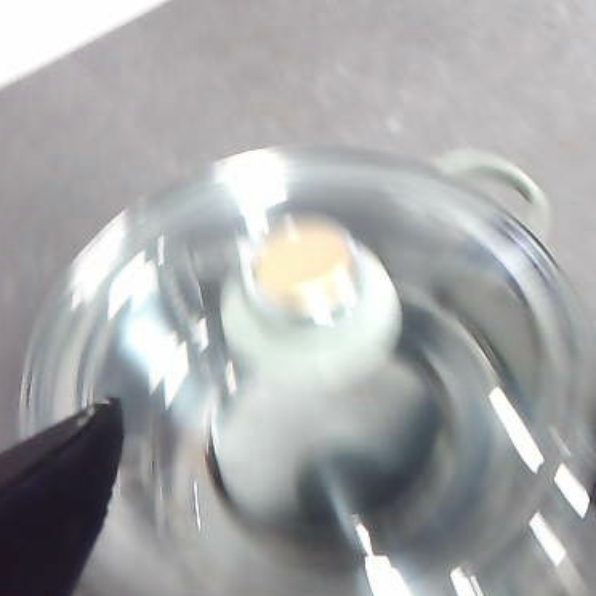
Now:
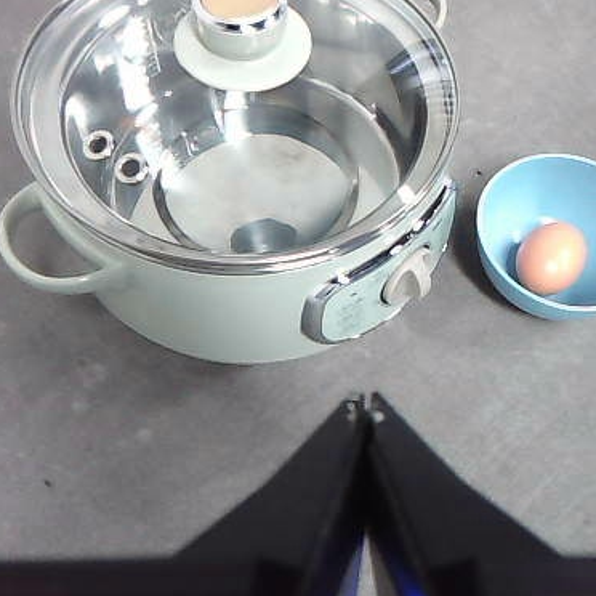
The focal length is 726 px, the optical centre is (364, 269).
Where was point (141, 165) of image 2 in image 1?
[188, 436]
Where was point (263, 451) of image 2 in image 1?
out of view
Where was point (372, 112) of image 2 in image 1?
[465, 328]
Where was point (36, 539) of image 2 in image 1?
out of view
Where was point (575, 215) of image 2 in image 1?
out of view
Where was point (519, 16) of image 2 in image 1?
out of view
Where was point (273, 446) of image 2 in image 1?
out of view
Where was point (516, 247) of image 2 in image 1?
out of view
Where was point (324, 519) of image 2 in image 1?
on the gripper
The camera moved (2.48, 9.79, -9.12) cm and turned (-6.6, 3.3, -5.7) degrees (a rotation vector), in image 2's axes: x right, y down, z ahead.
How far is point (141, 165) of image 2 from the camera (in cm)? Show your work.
Same point in image 1: (188, 436)
Lens distortion: small
Corrected for the turn = (188, 436) rotated by (6.6, -3.3, 5.7) degrees = (135, 332)
Disparity in y = 332 - 165 = 167 px
Pixels from centre = 332 - 269 = 63 px
Depth = (focal length * move down - pixels from centre * move ahead) / disparity = (726 * 9.79 - 63 * (-9.12)) / 167 = (7107.54 - (-574.56)) / 167 = 7682.1 / 167 = 46.0 cm
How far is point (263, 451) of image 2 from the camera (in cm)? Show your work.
Same point in image 1: out of view, so can't triangulate
Depth ≈ 44.6 cm
